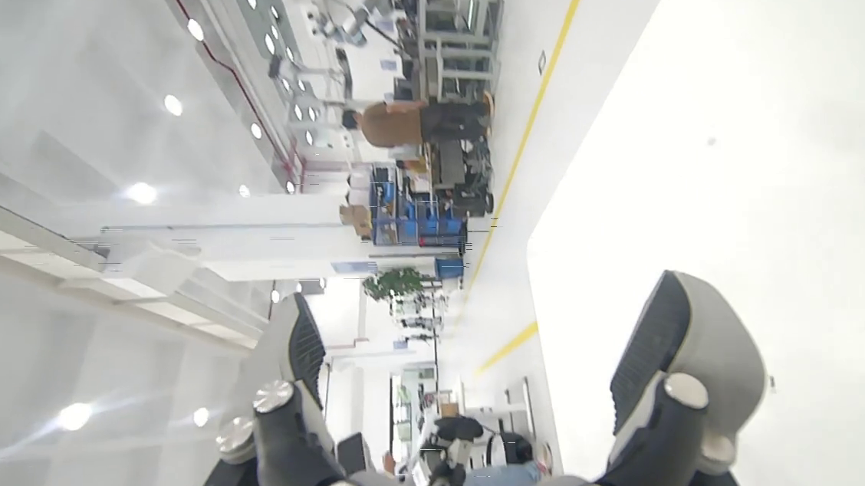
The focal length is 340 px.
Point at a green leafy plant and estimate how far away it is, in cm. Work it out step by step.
Position in the image: (399, 280)
Opposite edges: (364, 290), (421, 277)
Apparent span = √((421 - 364)² + (290 - 277)²) = 58 px
Actual span ≈ 111.7 cm
Depth = focal length · actual span / apparent span = 340 · 111.7 / 58 = 654.8 cm
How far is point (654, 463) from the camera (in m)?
0.065
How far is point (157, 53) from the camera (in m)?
4.411
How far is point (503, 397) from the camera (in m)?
3.552
